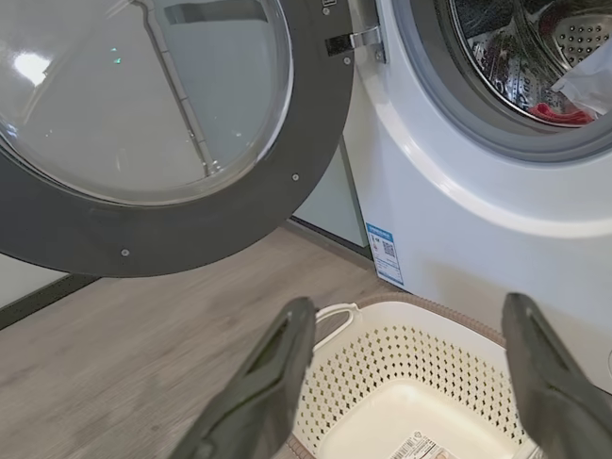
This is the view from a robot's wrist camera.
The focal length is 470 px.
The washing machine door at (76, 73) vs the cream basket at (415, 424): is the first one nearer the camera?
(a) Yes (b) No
a

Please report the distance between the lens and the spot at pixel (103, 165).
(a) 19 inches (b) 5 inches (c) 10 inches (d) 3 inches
a

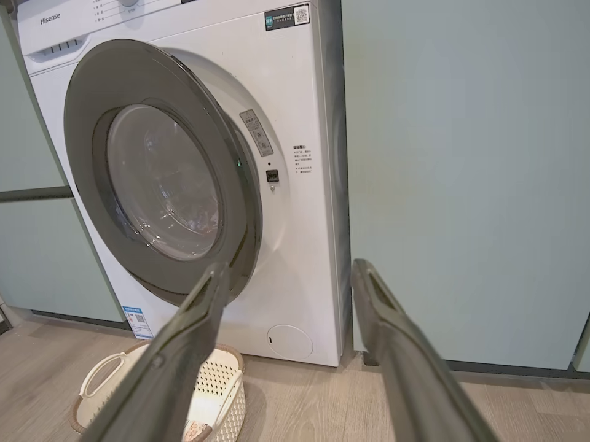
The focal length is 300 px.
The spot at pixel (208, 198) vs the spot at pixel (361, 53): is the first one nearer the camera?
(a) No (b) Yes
a

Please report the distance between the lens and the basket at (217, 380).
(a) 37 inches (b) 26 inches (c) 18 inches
b

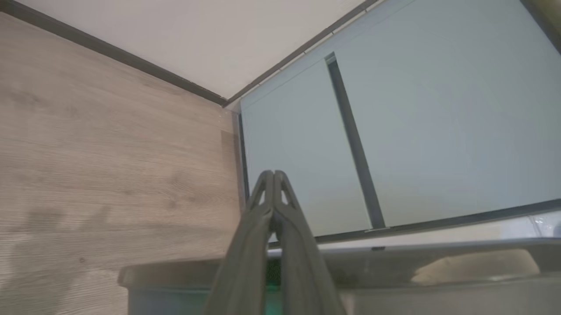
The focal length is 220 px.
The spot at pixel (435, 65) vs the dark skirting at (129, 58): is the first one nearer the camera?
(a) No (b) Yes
b

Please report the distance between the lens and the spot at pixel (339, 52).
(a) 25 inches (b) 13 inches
a

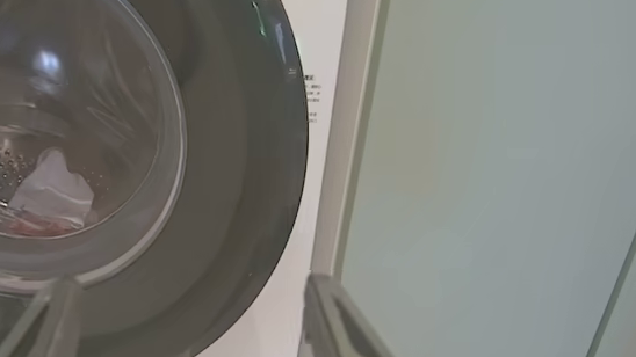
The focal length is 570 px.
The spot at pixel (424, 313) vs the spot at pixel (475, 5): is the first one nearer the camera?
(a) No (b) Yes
a

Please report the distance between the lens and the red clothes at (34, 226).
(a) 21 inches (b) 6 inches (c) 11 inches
a

